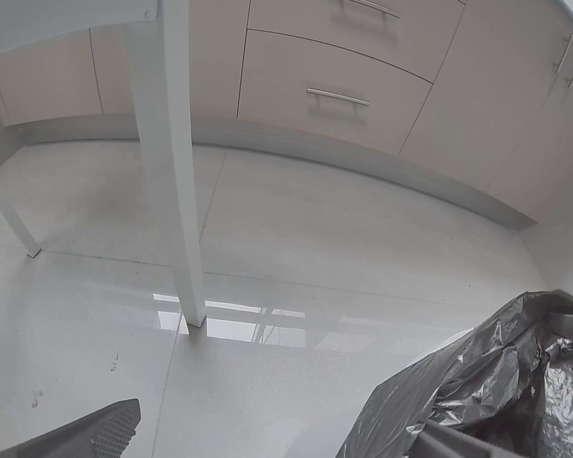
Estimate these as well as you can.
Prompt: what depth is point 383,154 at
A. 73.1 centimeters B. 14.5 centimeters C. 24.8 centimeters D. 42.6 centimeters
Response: A

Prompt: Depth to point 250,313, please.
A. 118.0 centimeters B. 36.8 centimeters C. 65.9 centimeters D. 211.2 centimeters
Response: B

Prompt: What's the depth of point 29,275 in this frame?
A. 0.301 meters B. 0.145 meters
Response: A

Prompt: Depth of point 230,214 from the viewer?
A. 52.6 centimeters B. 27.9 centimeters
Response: A

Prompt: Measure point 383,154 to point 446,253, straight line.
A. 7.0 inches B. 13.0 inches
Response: B

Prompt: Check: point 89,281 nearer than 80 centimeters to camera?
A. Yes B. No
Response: A

